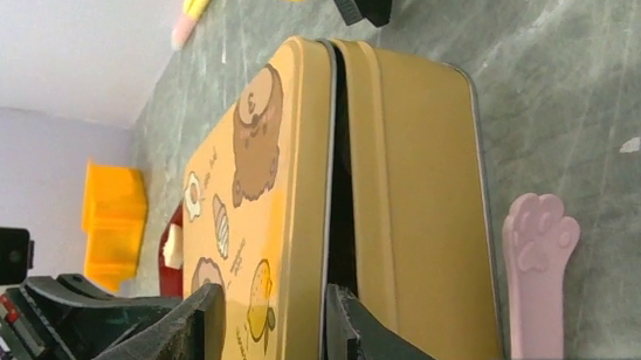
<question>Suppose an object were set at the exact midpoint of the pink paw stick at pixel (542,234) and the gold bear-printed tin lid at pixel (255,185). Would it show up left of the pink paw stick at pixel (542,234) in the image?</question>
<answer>yes</answer>
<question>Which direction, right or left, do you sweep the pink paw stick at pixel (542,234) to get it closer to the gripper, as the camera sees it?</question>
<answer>left</answer>
